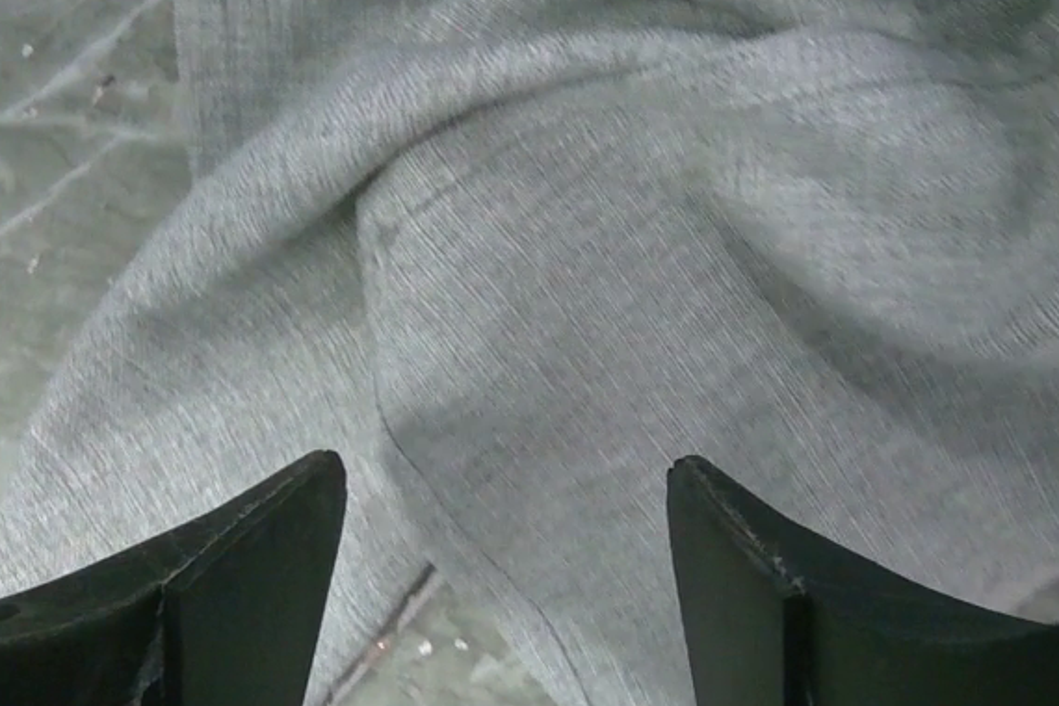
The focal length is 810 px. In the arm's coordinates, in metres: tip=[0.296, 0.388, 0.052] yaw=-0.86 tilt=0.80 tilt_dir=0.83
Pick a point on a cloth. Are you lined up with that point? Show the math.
Cloth: pixel (814, 205)
Where the gripper would land, going straight down: (525, 446)
Error right in the picture ≈ 0.058 m
Error up in the picture ≈ 0.050 m
Picture right, in the arm's axes = (cos(yaw), sin(yaw)) = (cos(-0.86), sin(-0.86)) = (0.652, -0.758)
Picture up, in the arm's axes = (-sin(yaw), cos(yaw)) = (0.758, 0.652)
Move = error right * picture right + error up * picture up = 0.058 * (0.652, -0.758) + 0.050 * (0.758, 0.652) = (0.076, -0.011) m
New position = tip + move = (0.296, 0.388) + (0.076, -0.011) = (0.372, 0.377) m
Length of the move = sqrt(0.076^2 + (-0.011)^2) = 0.077 m
Lined up (within 0.02 m)? 0.077 >= 0.02, so no
